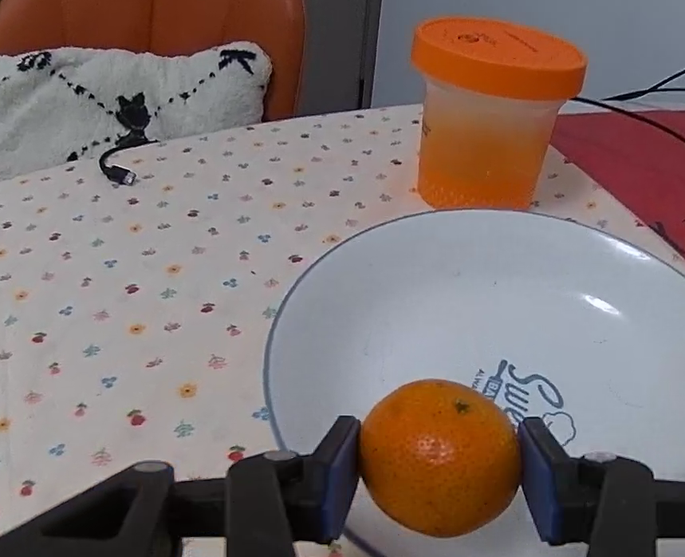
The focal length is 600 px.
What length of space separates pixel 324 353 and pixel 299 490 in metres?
0.12

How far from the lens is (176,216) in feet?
1.12

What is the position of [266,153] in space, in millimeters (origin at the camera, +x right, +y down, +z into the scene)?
(-54, -85, 404)

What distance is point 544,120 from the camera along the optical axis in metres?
0.31

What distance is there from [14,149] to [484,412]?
2.296ft

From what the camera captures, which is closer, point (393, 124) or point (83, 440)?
point (83, 440)

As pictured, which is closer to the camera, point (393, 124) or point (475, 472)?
point (475, 472)

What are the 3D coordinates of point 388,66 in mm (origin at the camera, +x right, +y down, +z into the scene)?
(120, -612, 1645)

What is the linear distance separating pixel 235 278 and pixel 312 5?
1456 millimetres

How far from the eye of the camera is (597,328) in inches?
10.12

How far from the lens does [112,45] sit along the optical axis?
2.452ft

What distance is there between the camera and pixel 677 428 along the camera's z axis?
0.694ft

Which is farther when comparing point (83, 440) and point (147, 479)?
point (83, 440)

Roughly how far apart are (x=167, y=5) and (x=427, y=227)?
65.1cm

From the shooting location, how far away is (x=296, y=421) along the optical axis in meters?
0.19

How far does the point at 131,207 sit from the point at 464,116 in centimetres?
20.3

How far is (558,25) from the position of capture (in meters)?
1.00

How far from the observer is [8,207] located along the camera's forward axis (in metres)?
0.35

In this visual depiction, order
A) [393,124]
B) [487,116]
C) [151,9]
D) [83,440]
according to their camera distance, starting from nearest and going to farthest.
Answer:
[83,440]
[487,116]
[393,124]
[151,9]

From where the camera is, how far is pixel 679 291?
24.3cm

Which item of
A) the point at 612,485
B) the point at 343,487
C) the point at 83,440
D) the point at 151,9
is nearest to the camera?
the point at 612,485

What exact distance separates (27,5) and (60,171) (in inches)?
18.70

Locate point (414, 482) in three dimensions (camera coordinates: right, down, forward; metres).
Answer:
(0.014, 0.044, 0.122)
